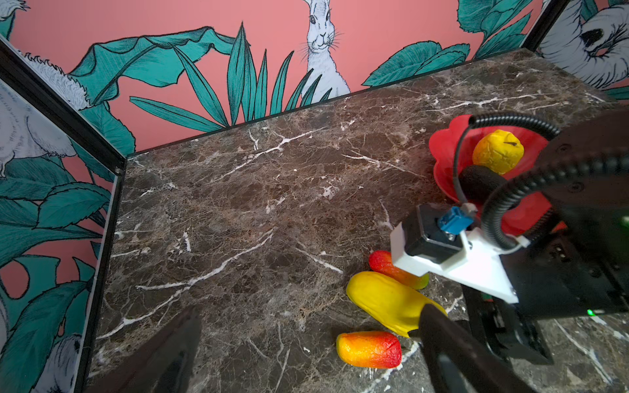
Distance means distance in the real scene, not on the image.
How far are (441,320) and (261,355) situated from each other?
293mm

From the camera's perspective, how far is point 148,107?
469mm

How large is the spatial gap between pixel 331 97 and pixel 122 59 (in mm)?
444

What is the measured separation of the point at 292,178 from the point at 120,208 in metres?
0.355

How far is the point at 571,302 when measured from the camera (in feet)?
0.502

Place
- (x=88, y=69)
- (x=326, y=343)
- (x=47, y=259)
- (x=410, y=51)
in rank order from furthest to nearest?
(x=410, y=51)
(x=88, y=69)
(x=47, y=259)
(x=326, y=343)

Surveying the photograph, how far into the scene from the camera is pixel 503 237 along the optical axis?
0.161 meters

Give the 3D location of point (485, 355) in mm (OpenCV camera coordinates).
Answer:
(52, 45, 70)

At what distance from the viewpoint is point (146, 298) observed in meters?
0.348

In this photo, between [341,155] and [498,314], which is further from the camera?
[341,155]

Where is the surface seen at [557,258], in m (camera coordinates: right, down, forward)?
(0.165, 0.039, 0.155)

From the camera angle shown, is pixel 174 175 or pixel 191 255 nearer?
pixel 191 255

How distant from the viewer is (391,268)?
0.316 metres

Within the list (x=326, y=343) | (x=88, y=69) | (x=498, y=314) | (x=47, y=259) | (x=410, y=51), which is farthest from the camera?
(x=410, y=51)

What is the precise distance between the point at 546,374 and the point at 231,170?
565mm

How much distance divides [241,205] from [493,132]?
1.532 feet

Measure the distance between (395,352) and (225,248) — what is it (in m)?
0.289

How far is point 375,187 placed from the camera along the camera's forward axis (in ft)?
1.420

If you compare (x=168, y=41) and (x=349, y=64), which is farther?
(x=349, y=64)

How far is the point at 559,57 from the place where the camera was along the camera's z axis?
60.7 cm

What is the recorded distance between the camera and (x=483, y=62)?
644 mm

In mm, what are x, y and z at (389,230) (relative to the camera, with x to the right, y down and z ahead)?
(128, 53, 386)

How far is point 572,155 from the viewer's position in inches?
4.63
